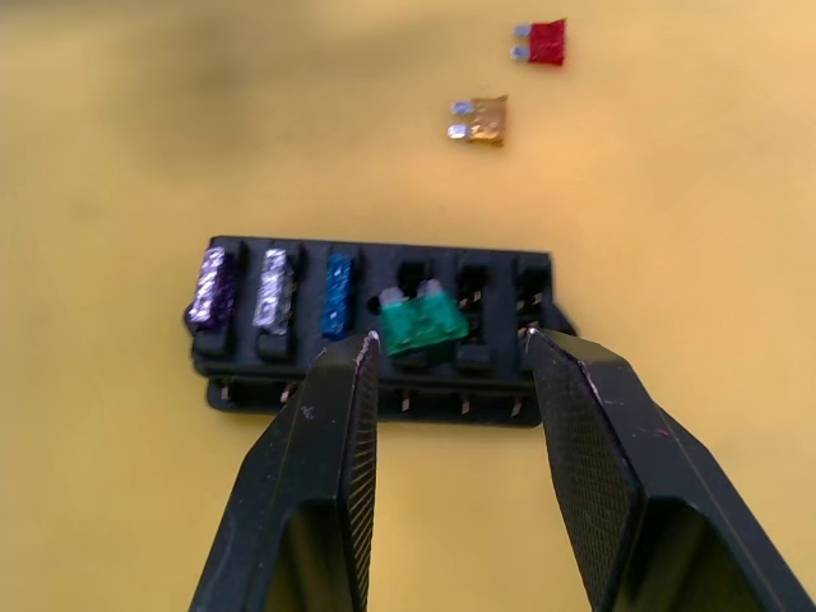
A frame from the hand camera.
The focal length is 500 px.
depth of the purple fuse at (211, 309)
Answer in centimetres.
around 11.8 centimetres

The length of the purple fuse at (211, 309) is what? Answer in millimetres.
around 20 millimetres

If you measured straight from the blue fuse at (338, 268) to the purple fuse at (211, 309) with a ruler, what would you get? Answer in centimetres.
around 3.1 centimetres

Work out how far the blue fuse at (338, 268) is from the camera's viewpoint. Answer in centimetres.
around 12.2 centimetres

